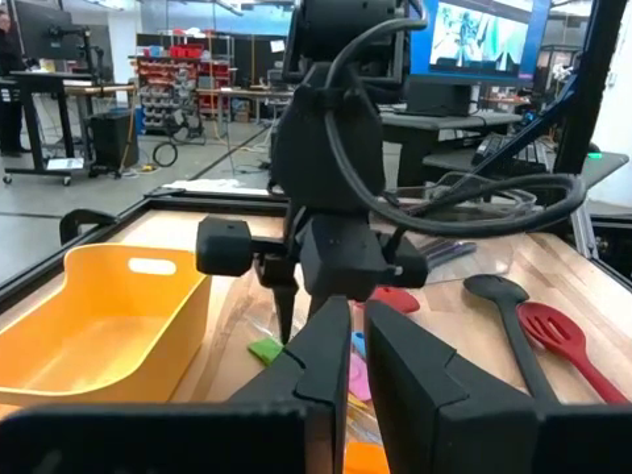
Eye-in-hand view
* **depth at the point at (42, 159) (inches):** 136.4
* **depth at the point at (618, 296) (inches):** 20.9
* **depth at the point at (16, 150) (inches):** 148.0
* **depth at the point at (317, 159) (inches):** 9.0
